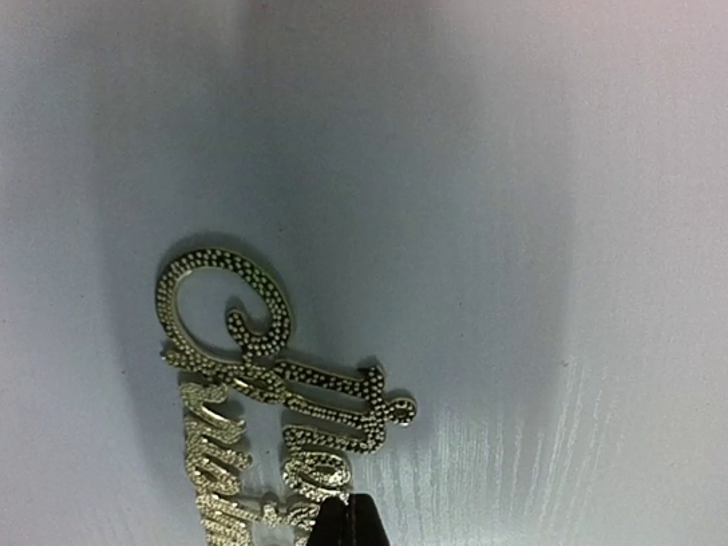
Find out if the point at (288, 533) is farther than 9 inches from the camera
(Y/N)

N

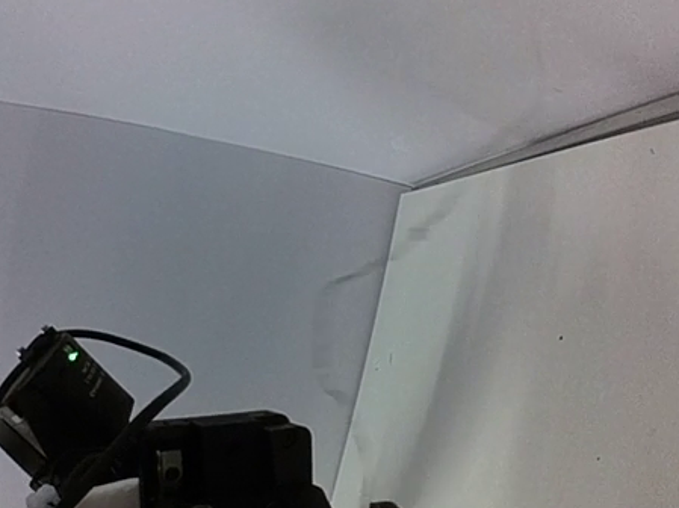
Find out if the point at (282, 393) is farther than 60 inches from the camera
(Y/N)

N

